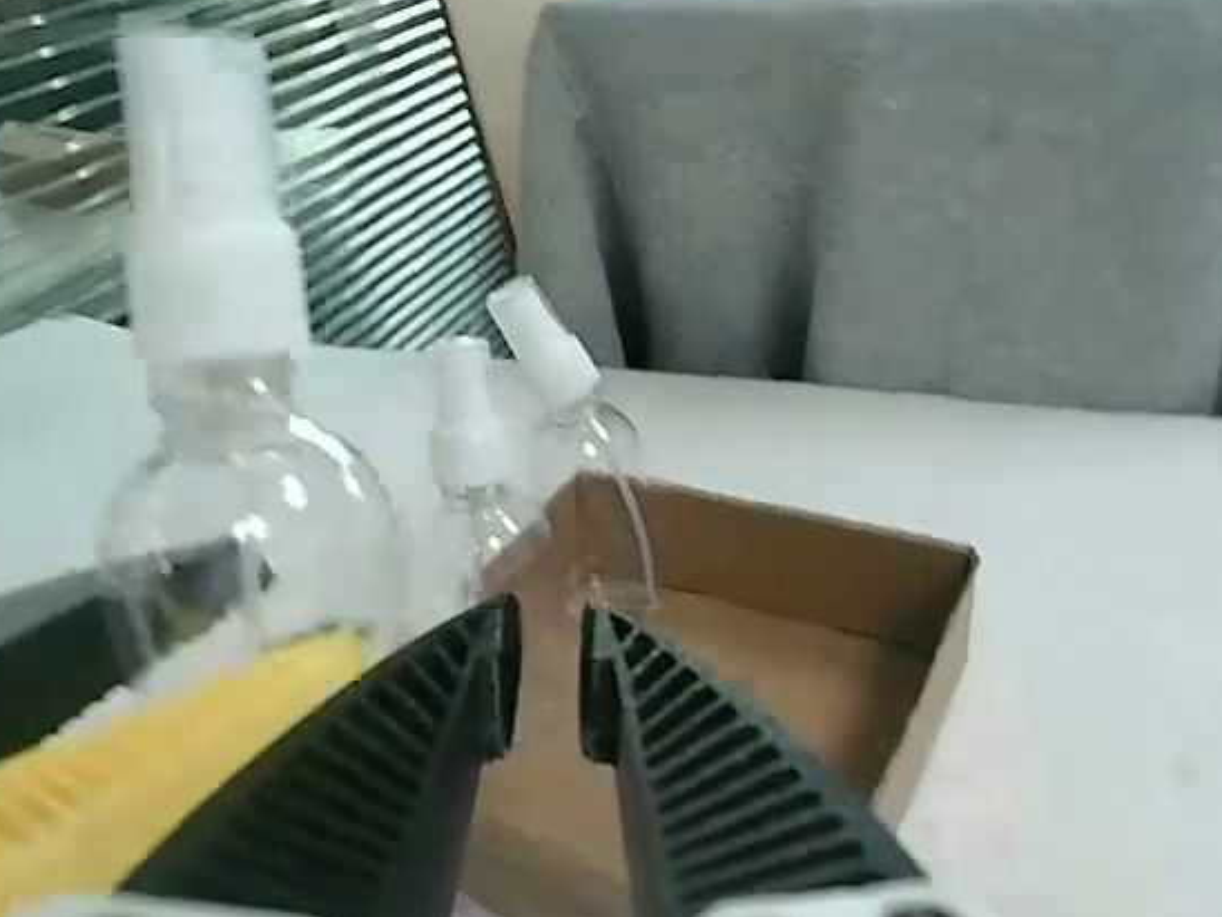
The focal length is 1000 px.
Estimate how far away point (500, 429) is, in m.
0.320
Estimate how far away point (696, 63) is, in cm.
51.5
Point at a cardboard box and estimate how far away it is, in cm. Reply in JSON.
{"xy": [830, 616], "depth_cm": 39.9}
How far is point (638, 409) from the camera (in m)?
0.564
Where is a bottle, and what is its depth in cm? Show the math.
Location: (250, 538)
Opposite edges: (172, 33), (265, 648)
Size in the image = √((265 - 172)² + (648 - 33)²) = 622 px
Physical size ≈ 8.9 cm
Depth = focal length · physical size / size in the image = 1000 · 8.9 / 622 = 14.3 cm
